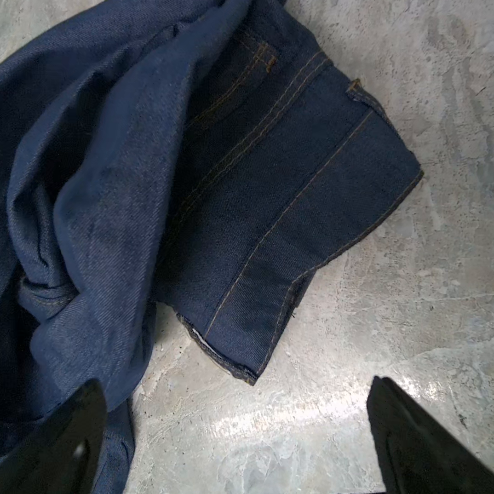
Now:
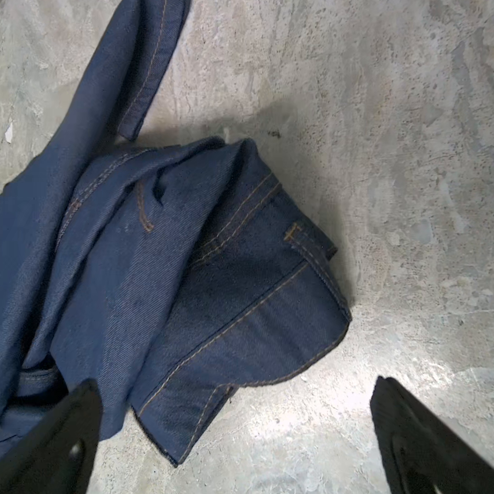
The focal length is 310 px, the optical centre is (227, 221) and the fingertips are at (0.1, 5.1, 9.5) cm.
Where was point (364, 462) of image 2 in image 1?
[336, 432]
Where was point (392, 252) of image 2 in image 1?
[377, 243]
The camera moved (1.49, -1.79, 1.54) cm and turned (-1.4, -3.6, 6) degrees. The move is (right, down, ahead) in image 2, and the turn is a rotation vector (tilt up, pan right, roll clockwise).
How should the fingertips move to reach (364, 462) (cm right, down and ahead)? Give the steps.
In image 1: (336, 432)
Lens distortion: small
Without the rotation = (336, 432) rotated by (1.4, 3.6, -6) degrees = (378, 413)
Disparity in y = 413 − 462 = -49 px
Pixels from centre = 413 − 221 = 192 px
Depth = (focal length × move down − pixels from centre × move ahead) / disparity = (310 × (-1.79) − 192 × 1.54) / (-49) = (-554.9 − 295.68) / (-49) = -850.58 / (-49) = 17.4 cm
Right of the camera ≈ 7.7 cm
Down from the camera ≈ 12.7 cm
From the fingertips = (right, down, depth) − fingertips = (7.7, 12.7, 17.4) − (0.1, 5.1, 9.5) = (7.6, 7.6, 7.9) cm
If I closed now, would that point be between the fingertips? no
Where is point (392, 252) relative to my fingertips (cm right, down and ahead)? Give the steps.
In image 1: (377, 243)
Lens distortion: small
Without the rotation = (377, 243) rotated by (1.4, 3.6, -6) degrees = (403, 219)
Disparity in y = 219 − 252 = -33 px
Pixels from centre = 219 − 221 = -2 px
Depth = (focal length × move down − pixels from centre × move ahead) / disparity = (310 × (-1.79) − (-2) × 1.54) / (-33) = (-554.9 − (-3.08)) / (-33) = -551.82 / (-33) = 16.7 cm
Right of the camera = (x − centre x) × depth / focal length = (392 − 227) × 16.7 / 310 = 8.9 cm
Down from the camera = (y − centre y) × depth / focal length = (252 − 221) × 16.7 / 310 = 1.7 cm
From the fingertips = (right, down, depth) − fingertips = (8.9, 1.7, 16.7) − (0.1, 5.1, 9.5) = (8.8, -3.4, 7.2) cm
If I closed now, would that point be between the fingertips? no
